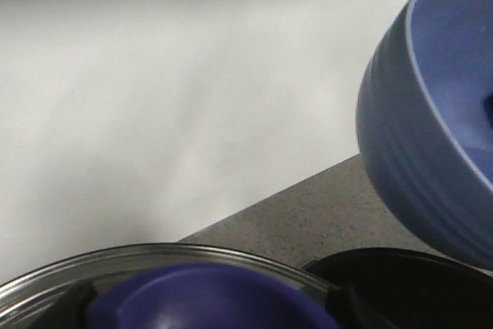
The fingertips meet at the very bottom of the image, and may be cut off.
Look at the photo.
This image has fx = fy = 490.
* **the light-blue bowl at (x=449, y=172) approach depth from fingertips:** 9 centimeters.
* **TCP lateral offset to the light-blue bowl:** 10 centimeters right.
